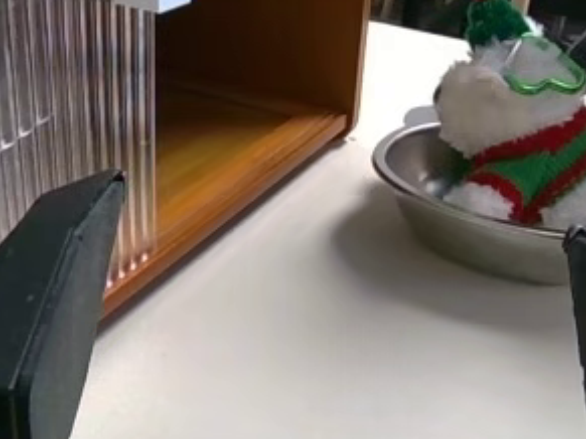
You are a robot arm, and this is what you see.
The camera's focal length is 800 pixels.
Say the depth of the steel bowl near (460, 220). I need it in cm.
It's about 36.6 cm away.
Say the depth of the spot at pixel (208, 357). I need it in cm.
It's about 32.8 cm away.
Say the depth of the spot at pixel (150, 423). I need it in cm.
It's about 29.6 cm away.
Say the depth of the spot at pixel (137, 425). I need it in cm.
It's about 29.5 cm away.
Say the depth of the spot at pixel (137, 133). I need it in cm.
It's about 31.6 cm away.
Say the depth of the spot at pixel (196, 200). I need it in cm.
It's about 39.0 cm away.
